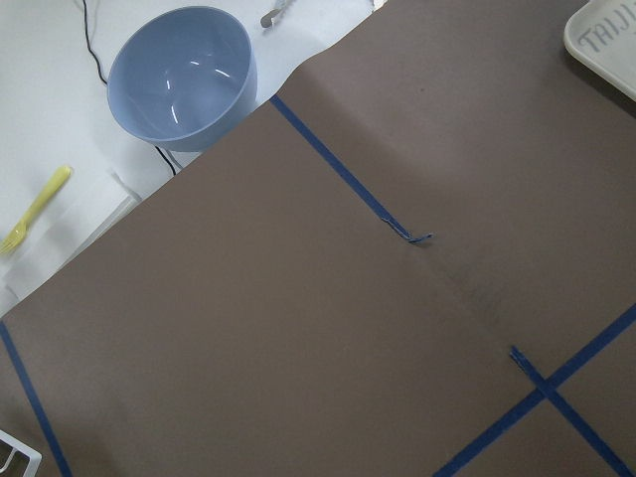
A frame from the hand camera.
From where the camera stands, is point (452, 390) or point (226, 317) closer?
(1) point (226, 317)
(2) point (452, 390)
Answer:
(2)
Which lies at the greater depth: point (397, 117) or point (533, 257)?
(1) point (397, 117)
(2) point (533, 257)
Answer:
(1)
From the camera, how far is point (386, 111)?
(1) 48.9 centimetres
(2) 88.3 centimetres
(3) 27.1 centimetres
Answer:
(1)
how far is point (397, 117) from point (452, 390) in real life
(1) 27.3 centimetres
(2) 15.4 centimetres
Answer:
(1)
Please report the distance between the lens and point (411, 194).
(1) 45.6 centimetres
(2) 67.3 centimetres
Answer:
(1)
